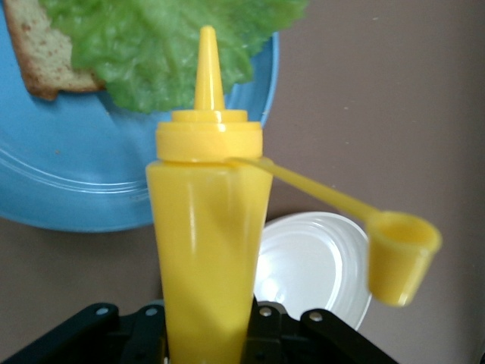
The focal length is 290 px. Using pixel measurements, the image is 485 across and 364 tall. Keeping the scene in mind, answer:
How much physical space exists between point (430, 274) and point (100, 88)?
460 millimetres

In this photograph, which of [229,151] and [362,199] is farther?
[362,199]

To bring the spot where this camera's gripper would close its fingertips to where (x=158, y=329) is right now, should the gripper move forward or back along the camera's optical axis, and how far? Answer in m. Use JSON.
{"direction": "back", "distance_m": 0.061}

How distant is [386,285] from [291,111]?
17.8cm

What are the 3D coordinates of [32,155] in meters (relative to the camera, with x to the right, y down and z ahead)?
(-0.119, -0.016, 0.163)

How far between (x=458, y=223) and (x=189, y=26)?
0.440m

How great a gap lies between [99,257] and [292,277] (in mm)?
171

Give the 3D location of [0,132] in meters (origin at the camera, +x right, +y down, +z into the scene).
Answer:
(-0.130, -0.027, 0.154)

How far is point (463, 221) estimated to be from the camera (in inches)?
16.16

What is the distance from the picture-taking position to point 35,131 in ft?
0.532

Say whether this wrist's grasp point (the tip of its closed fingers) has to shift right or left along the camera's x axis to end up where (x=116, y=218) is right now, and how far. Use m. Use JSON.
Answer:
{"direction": "left", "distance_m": 0.068}

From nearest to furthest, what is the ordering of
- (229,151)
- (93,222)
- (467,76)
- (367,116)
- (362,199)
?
(229,151) → (93,222) → (367,116) → (362,199) → (467,76)

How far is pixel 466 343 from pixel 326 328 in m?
0.620

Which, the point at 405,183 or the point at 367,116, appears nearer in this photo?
the point at 367,116

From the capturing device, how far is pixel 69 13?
0.129 metres

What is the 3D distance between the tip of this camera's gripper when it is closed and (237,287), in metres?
0.069

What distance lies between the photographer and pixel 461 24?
29.6 centimetres

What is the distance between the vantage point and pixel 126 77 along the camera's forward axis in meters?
0.151

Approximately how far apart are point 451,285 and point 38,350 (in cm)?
53.6

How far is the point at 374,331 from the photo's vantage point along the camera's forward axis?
388 millimetres

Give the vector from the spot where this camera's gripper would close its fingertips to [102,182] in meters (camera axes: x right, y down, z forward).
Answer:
(-0.078, -0.060, 0.019)

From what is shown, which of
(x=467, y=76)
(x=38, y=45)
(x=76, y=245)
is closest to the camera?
(x=38, y=45)

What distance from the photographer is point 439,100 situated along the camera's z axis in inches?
12.44

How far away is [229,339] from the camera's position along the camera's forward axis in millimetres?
102

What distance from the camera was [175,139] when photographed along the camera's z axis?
3.45 inches

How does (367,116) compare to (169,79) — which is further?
(367,116)

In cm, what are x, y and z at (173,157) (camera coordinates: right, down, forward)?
(-2.1, -0.8, 8.8)
